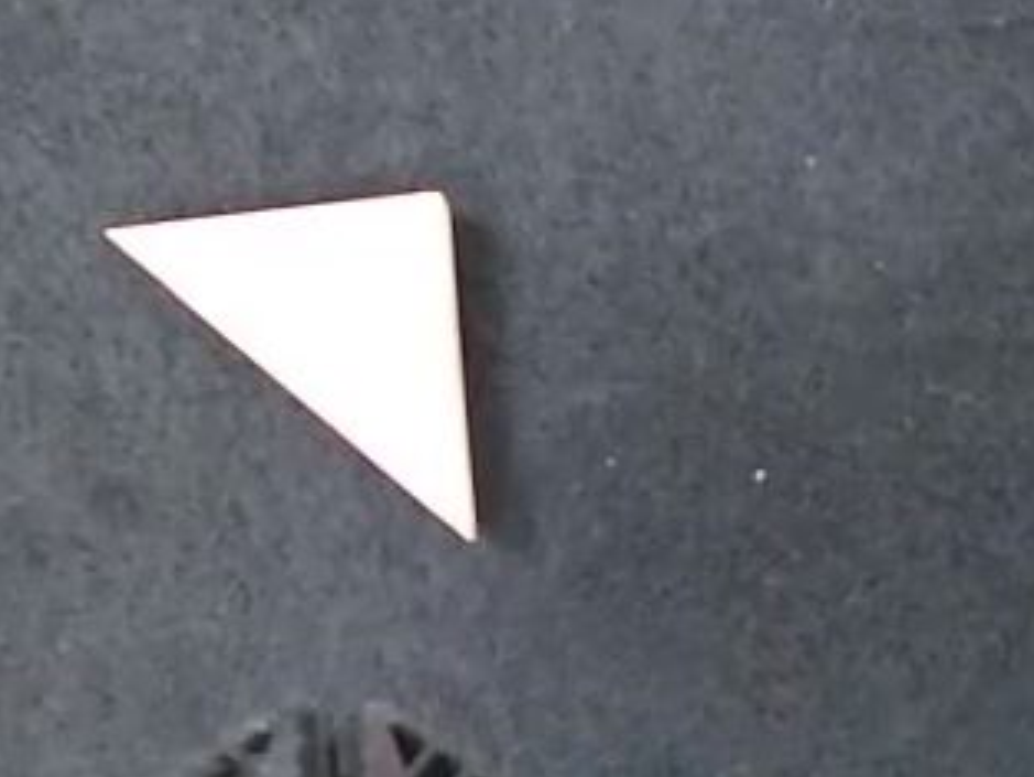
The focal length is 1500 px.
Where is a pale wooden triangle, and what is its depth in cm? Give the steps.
Position in the image: (338, 328)
Opposite edges: (287, 389), (447, 199)
Size in the image = sqrt((447 - 287)^2 + (389 - 199)^2) = 248 px
Actual size ≈ 2.7 cm
Depth = focal length * actual size / size in the image = 1500 * 2.7 / 248 = 16.3 cm
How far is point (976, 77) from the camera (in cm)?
15.8
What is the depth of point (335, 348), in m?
0.161
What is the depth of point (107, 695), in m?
0.165
